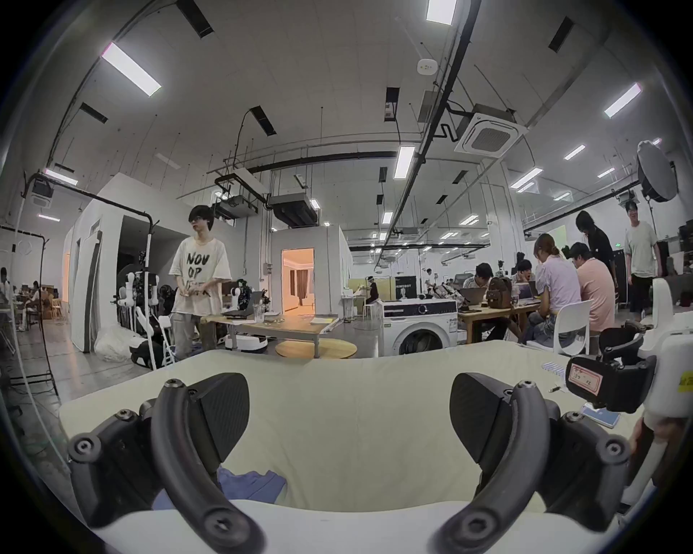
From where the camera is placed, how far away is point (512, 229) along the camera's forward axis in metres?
5.164

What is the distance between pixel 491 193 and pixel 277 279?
7.721m

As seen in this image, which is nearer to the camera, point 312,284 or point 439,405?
point 439,405

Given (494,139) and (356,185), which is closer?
(494,139)

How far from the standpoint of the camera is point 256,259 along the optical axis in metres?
5.928

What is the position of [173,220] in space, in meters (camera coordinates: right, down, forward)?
(-3.867, -1.281, 3.413)

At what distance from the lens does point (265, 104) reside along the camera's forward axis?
3.424 meters

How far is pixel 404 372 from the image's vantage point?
855 millimetres

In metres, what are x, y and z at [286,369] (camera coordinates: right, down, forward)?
(-0.299, 0.457, 0.931)

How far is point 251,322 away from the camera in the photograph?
1307 millimetres

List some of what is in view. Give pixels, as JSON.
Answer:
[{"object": "crumpled blue short-sleeved shirt", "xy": [251, 484]}, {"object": "white printed t-shirt", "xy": [199, 277]}]

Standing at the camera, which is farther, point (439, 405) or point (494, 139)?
point (494, 139)

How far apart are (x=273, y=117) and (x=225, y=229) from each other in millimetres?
3401

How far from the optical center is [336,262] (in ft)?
21.305

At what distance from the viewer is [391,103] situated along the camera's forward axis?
3.662 meters

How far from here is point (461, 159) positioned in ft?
18.167

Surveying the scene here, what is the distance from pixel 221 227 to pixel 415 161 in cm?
549.6

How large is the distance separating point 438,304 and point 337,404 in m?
1.110
